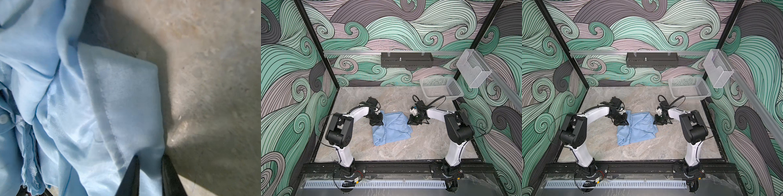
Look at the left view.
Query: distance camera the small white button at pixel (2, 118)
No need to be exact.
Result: 16 cm
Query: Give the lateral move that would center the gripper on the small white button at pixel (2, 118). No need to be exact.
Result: Left: 18 cm
